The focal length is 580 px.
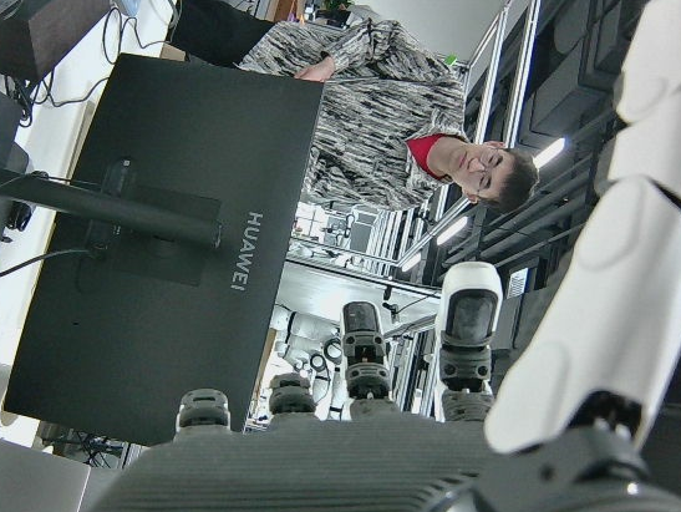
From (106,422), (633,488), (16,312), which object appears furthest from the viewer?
(16,312)

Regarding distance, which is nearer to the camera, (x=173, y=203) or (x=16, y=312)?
(x=173, y=203)

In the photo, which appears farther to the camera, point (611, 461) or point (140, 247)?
point (140, 247)

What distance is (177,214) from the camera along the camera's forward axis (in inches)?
26.88

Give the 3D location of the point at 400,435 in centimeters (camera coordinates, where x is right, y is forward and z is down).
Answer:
(1.2, 11.3, 3.5)

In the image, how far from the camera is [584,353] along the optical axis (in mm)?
92

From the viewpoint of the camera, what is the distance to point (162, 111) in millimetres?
803

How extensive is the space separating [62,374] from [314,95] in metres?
0.491

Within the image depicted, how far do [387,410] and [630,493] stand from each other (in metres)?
0.123

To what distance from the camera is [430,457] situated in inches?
4.13

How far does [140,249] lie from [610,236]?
0.712 metres

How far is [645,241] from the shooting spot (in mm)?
95

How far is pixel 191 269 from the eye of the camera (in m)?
0.732

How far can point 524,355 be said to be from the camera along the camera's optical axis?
10.0 cm

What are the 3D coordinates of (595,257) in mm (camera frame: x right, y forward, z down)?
(43, 100, 0)

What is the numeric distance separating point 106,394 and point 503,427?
2.271 feet

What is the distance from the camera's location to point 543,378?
3.72 inches

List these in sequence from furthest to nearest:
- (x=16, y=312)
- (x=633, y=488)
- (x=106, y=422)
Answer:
(x=16, y=312) → (x=106, y=422) → (x=633, y=488)

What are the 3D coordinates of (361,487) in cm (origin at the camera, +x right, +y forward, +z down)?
(0.4, 9.6, 3.9)

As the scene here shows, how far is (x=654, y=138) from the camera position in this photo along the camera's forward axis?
4.10 inches

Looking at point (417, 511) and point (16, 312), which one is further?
point (16, 312)

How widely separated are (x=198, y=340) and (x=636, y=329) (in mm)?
664

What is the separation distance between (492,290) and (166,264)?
1.972ft
